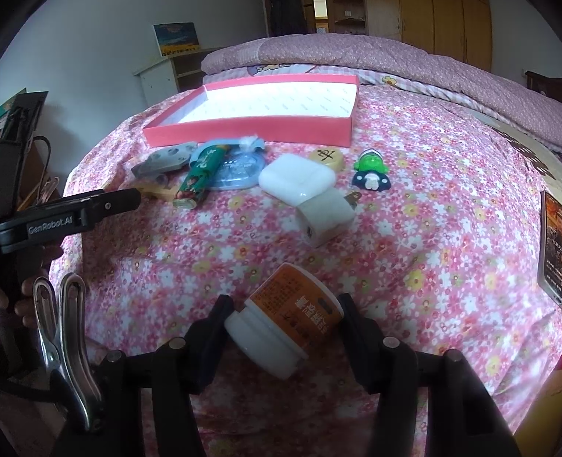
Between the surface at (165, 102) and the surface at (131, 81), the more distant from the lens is the surface at (131, 81).
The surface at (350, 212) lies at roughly 13 centimetres from the camera.
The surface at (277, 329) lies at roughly 8 centimetres from the camera.
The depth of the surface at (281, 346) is 8 centimetres.
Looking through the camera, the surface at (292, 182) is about 16 centimetres away.
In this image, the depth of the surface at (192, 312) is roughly 12 centimetres.
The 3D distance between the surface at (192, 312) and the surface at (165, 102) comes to 62 centimetres.
